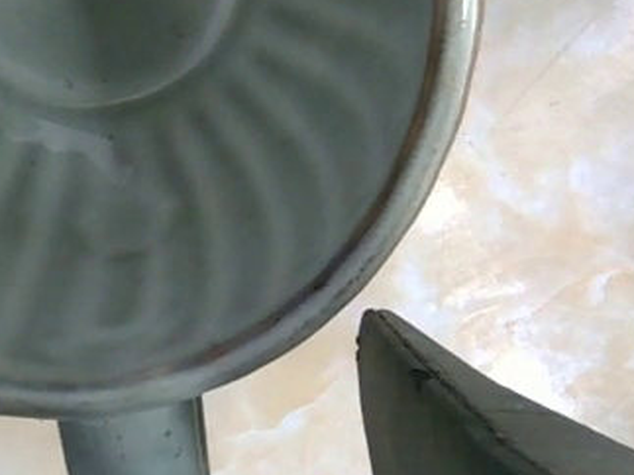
Under 0.5 m from the camera, the spot at (625,399)?
Answer: yes
Looking at this photo, what's the depth of the spot at (28,472), in metres? Reply in plain English.
Answer: In this image, the depth of the spot at (28,472) is roughly 0.190 m.
Estimate the real-world distance between the spot at (572,116) and the spot at (103,36). Give it in metres. Reply in plain English.
Answer: The vector from the spot at (572,116) to the spot at (103,36) has a length of 0.095 m.
What's the range from the camera to the spot at (411,399), in metres? Reply in plain English.
Answer: The spot at (411,399) lies at roughly 0.124 m from the camera.
